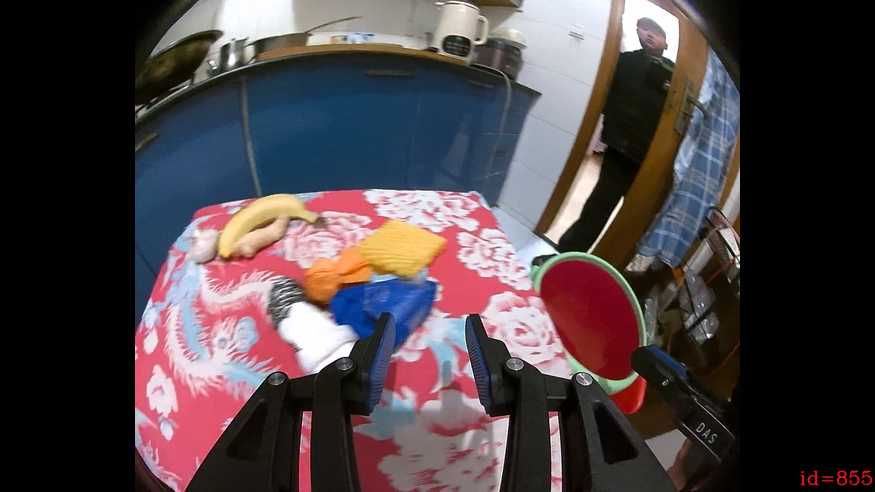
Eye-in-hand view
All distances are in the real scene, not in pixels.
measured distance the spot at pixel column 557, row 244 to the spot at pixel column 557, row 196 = 28.3 cm
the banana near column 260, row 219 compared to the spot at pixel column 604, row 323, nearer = the banana near column 260, row 219
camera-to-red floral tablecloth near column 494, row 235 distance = 33.0 cm
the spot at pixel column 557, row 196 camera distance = 111.0 cm
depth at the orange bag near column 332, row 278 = 20.6 cm
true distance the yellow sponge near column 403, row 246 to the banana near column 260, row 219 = 20.9 cm
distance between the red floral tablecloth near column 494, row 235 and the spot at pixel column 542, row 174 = 103.7 cm
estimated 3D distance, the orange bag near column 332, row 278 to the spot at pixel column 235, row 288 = 13.1 cm
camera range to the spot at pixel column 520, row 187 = 125.9 cm
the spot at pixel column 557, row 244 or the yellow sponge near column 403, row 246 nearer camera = the yellow sponge near column 403, row 246
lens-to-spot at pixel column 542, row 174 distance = 112.1 cm
